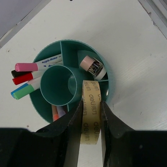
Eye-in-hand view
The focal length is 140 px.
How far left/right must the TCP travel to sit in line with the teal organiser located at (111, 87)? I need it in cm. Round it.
Right 3 cm
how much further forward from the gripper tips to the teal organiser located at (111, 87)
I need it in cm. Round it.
7 cm
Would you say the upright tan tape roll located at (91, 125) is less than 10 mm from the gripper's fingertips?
No
